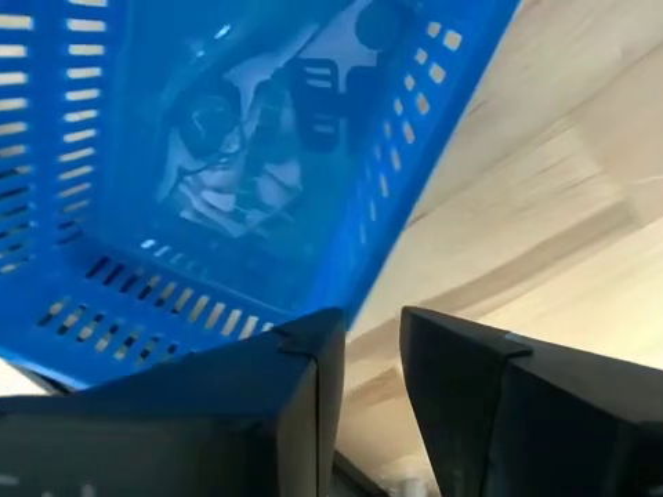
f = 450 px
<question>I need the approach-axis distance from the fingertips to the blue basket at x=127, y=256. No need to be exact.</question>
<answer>approx. 7 cm</answer>
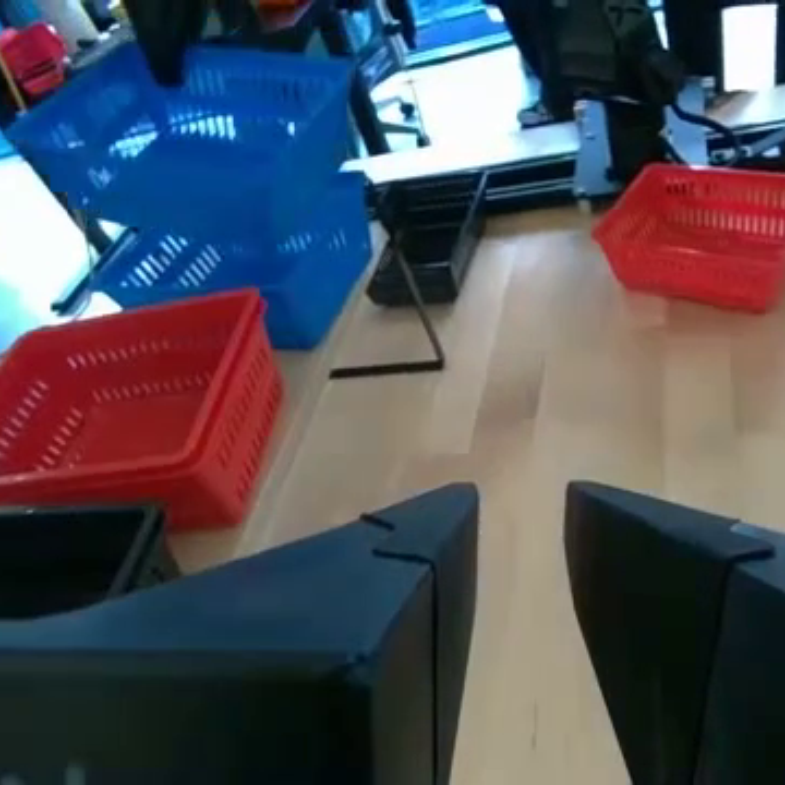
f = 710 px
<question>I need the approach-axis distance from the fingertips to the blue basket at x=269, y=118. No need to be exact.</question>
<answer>approx. 38 cm</answer>
